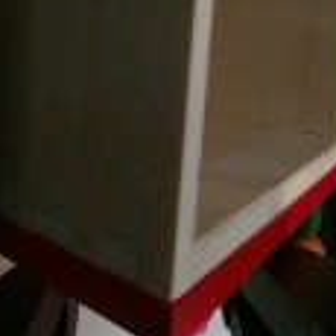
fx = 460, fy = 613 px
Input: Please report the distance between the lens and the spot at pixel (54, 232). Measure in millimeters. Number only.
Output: 81
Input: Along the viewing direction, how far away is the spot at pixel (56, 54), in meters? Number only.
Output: 0.076
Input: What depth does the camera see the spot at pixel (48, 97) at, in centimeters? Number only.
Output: 7.8
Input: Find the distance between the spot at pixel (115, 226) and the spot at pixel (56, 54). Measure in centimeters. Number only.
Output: 2.4
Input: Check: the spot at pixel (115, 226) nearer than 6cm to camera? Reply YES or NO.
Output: NO
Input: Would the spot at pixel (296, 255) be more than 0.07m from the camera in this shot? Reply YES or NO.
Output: YES
